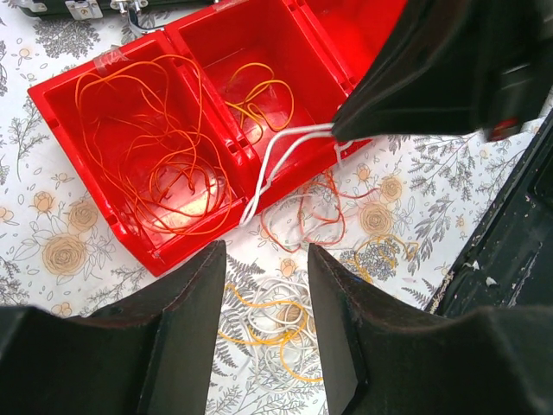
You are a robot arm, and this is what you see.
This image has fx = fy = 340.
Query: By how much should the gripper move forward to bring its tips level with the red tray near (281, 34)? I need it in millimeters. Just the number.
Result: 275
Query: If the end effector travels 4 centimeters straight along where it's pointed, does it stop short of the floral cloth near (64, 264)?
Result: Yes
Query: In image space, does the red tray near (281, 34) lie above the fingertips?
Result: Yes
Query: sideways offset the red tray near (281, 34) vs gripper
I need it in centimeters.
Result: right 1.1
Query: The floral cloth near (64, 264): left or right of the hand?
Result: left
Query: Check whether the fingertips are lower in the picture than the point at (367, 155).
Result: Yes
